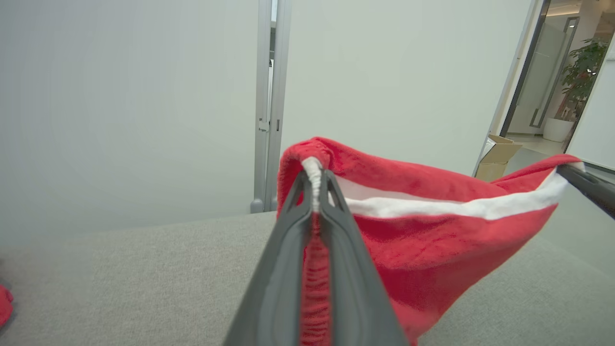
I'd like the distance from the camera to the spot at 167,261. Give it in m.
Somewhere near 0.316 m.
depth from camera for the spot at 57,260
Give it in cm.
The spot at 57,260 sits about 29.6 cm away.
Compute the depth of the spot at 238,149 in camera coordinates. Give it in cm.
67.9 cm.
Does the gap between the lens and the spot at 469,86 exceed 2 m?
No
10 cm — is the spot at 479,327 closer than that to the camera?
No
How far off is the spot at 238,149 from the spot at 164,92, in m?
It's about 0.231 m.
